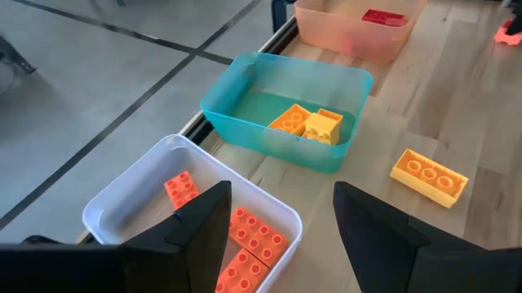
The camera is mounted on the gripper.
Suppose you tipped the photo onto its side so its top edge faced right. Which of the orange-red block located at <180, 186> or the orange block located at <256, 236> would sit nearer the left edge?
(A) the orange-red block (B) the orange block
B
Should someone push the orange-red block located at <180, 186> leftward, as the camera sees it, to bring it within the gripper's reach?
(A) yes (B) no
B
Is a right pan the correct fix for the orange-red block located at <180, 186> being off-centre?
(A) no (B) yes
A
